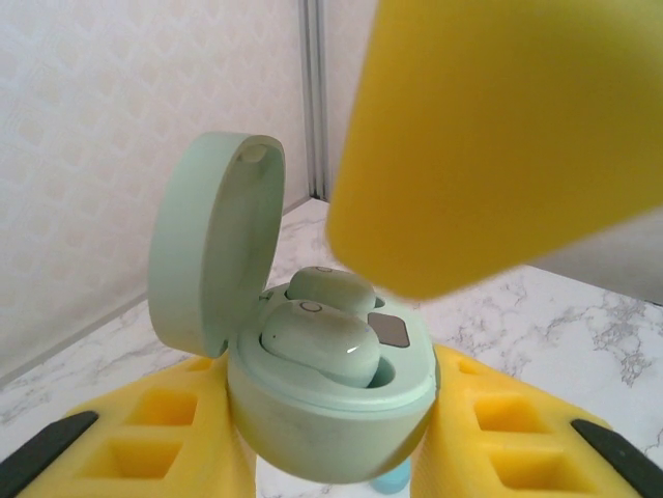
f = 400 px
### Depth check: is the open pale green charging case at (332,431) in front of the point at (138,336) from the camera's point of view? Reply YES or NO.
YES

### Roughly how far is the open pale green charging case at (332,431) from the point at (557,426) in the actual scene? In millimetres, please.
~33 millimetres

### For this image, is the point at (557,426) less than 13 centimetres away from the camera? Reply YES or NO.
YES

